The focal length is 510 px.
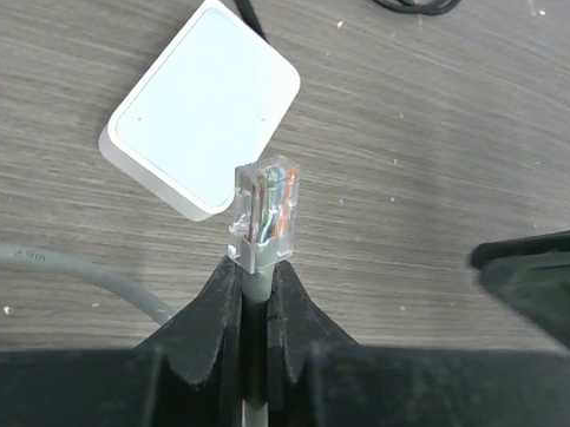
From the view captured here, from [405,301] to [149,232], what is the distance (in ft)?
0.555

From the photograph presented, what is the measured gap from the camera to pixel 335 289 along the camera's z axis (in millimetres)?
300

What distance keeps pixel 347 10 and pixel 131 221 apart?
215 millimetres

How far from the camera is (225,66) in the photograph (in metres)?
0.264

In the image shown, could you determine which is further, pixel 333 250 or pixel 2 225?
pixel 333 250

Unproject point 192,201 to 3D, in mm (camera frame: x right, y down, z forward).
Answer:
(-44, -6, 241)

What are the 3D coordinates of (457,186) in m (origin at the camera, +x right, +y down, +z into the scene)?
(0.124, -0.019, 0.375)

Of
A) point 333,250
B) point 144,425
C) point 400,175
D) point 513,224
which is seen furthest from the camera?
point 513,224

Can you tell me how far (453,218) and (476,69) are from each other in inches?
5.33

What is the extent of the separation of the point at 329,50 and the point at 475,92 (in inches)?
5.59

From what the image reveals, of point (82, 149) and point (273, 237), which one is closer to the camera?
point (273, 237)

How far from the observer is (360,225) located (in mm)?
320

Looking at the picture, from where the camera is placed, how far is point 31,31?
0.237 meters

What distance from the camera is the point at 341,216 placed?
314 mm

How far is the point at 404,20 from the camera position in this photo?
383mm

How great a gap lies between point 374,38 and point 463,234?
152 mm

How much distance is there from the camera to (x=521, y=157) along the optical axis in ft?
1.393

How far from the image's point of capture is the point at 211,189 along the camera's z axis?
0.807 ft

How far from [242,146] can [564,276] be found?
0.516ft

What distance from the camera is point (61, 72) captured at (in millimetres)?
241

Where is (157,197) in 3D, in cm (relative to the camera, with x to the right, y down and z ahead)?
(-6.4, -0.8, 25.4)

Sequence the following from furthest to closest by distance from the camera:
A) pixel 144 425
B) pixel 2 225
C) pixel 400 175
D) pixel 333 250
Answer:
pixel 400 175, pixel 333 250, pixel 2 225, pixel 144 425
